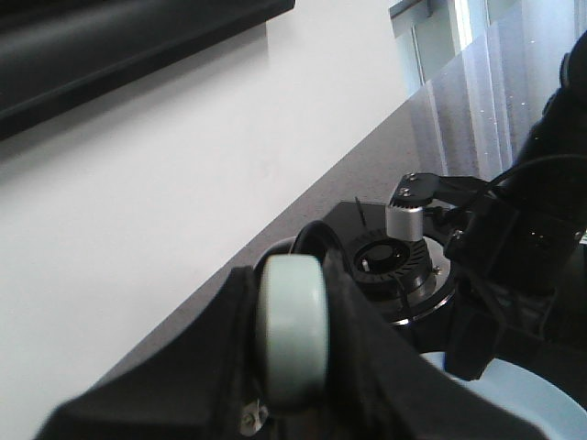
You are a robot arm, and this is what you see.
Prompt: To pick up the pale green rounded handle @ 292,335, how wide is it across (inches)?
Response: about 0.6 in

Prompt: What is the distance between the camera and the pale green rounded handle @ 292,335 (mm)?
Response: about 89 mm

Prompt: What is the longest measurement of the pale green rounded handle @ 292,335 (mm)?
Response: about 34 mm

